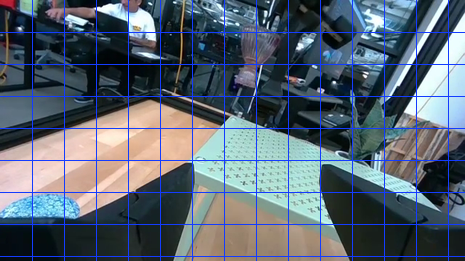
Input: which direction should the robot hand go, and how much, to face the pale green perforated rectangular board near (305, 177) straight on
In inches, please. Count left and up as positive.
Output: -2.8, -3.3
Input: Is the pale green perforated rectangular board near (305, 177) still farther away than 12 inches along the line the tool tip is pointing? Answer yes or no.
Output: No.
